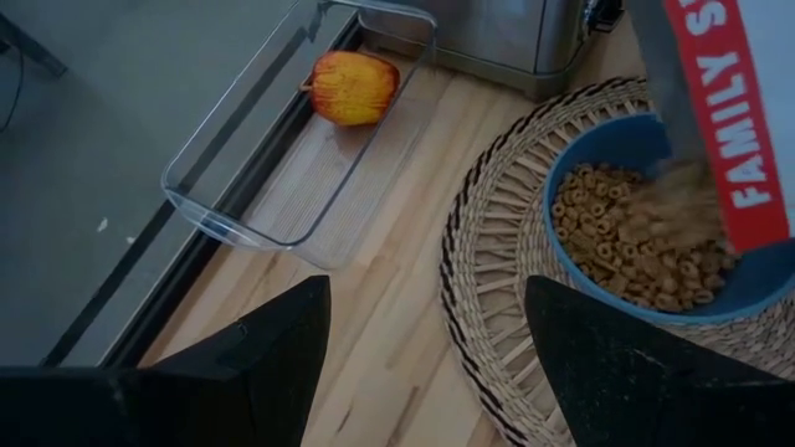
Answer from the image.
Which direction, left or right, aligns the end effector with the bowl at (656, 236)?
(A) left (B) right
(B)
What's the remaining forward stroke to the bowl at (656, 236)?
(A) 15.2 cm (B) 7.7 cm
(A)
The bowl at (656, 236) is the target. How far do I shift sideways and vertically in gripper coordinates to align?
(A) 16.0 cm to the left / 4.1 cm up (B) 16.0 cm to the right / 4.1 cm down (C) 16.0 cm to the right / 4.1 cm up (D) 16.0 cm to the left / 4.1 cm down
(B)
